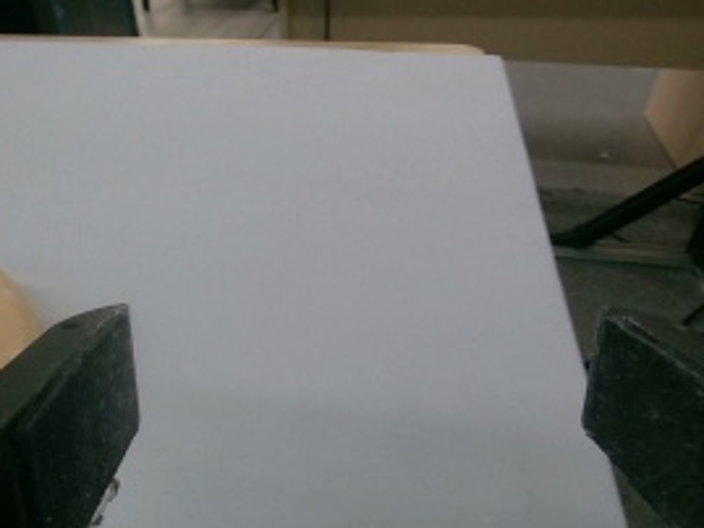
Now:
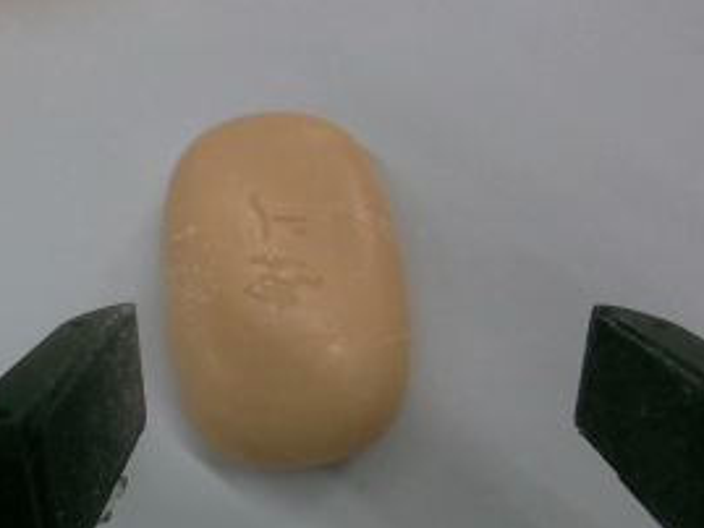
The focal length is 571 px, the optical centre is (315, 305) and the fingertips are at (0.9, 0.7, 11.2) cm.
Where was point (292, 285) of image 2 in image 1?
out of view
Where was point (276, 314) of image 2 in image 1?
out of view
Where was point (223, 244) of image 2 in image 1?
out of view
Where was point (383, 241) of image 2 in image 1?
[7, 300]
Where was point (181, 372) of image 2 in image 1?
out of view
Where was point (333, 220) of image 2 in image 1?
out of view
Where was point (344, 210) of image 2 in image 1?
out of view
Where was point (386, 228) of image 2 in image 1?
[13, 297]
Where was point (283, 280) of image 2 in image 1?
out of view
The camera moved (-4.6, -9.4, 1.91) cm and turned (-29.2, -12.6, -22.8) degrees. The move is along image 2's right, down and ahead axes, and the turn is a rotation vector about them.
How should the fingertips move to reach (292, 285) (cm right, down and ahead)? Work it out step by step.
In image 1: out of view, so can't triangulate
Depth ~ 12.1 cm
Right of the camera = (x - centre x) * depth / focal length = (292 - 315) * 12.1 / 571 = -0.5 cm
Down from the camera = (y - centre y) * depth / focal length = (285 - 305) * 12.1 / 571 = -0.4 cm
Offset = (right, down, depth) - fingertips = (-0.5, -0.4, 12.1) - (0.9, 0.7, 11.2) = (-1.4, -1.1, 0.9) cm
Would the fingertips close on that exact spot? maybe
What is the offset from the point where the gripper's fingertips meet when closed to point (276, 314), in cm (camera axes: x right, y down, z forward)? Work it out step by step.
In image 1: out of view, so can't triangulate
Depth ~ 12.0 cm
Right of the camera = (x - centre x) * depth / focal length = (276 - 315) * 12.0 / 571 = -0.8 cm
Down from the camera = (y - centre y) * depth / focal length = (314 - 305) * 12.0 / 571 = 0.2 cm
Offset = (right, down, depth) - fingertips = (-0.8, 0.2, 12.0) - (0.9, 0.7, 11.2) = (-1.7, -0.5, 0.8) cm
Would the fingertips close on that exact spot? maybe
